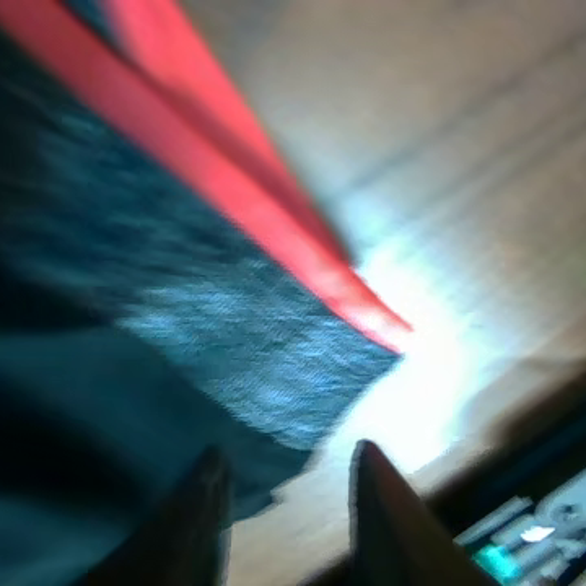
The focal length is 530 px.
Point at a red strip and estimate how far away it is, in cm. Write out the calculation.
Location: (118, 91)
Edge pixels: (183, 180), (214, 143)
Size in pixels = √((214 − 183)² + (180 − 143)²) = 48 px
Real size ≈ 1.3 cm
Depth = focal length × real size / size in pixels = 530 × 1.3 / 48 = 14.4 cm
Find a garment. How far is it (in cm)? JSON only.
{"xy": [44, 332], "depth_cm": 15.8}
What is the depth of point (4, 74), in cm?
12.9
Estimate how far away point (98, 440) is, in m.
0.178
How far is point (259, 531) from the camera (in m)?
0.220
